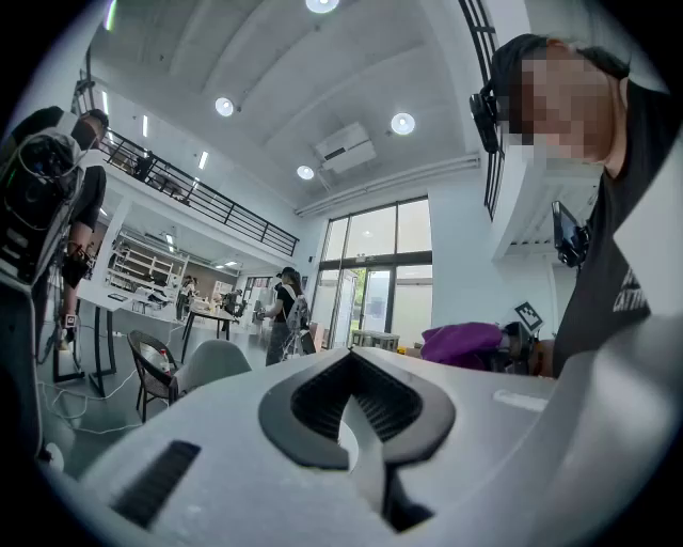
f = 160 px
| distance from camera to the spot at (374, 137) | 3.4 m |
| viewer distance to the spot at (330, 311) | 4.5 m |
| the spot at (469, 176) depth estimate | 3.3 m |
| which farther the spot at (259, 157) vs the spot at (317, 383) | the spot at (259, 157) |
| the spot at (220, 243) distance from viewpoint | 3.7 m |
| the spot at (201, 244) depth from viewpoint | 3.7 m |
